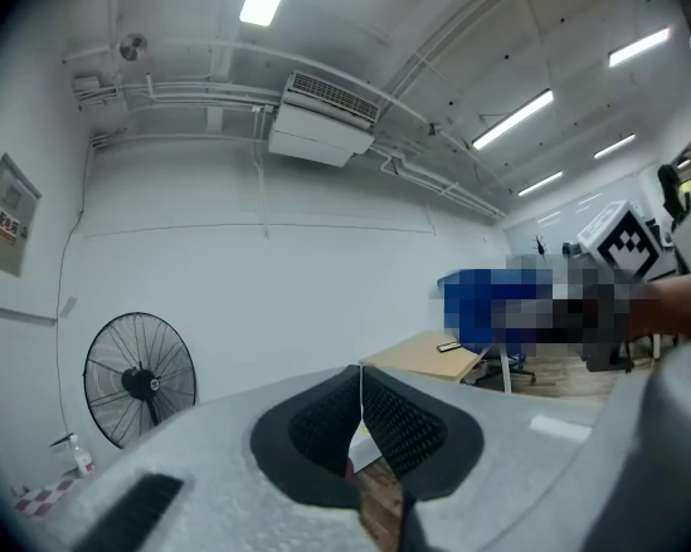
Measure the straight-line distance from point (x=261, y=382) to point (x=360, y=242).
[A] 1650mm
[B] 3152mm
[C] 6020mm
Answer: A
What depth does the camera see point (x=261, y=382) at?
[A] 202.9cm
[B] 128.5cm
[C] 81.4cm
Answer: B
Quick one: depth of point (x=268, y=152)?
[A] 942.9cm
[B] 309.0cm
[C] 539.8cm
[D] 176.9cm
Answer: D
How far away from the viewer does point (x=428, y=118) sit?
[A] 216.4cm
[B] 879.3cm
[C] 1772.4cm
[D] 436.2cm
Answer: A
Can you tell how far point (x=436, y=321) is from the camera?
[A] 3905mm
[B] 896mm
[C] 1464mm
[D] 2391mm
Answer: D
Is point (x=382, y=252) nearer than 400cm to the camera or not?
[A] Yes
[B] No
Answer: A
